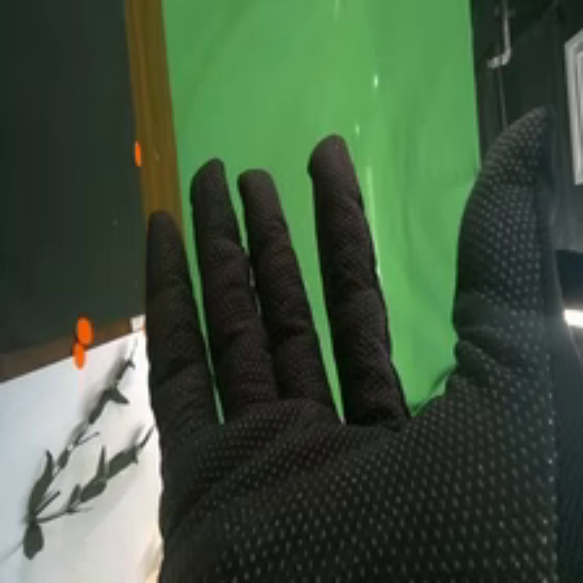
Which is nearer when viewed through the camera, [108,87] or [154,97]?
[108,87]

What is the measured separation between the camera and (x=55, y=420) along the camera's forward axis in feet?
0.73

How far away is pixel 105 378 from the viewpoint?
28.2cm

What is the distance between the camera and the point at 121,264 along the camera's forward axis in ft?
1.06

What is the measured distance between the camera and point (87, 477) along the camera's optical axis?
0.25 meters

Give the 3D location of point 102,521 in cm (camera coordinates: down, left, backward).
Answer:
(11.7, 17.1, -26.1)

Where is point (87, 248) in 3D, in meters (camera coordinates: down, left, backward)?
(-0.022, 0.193, -0.272)

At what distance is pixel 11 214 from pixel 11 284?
28mm

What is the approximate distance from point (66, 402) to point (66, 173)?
0.365 feet

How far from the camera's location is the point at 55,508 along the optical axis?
217 mm

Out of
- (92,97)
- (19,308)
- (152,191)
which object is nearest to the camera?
(19,308)

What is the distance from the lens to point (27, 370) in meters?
0.21

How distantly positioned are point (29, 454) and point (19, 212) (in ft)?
0.32

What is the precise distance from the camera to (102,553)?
0.843 ft

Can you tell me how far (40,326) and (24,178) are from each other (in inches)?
2.48

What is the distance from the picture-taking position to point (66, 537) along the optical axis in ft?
0.73

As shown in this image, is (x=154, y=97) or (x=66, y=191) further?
(x=154, y=97)
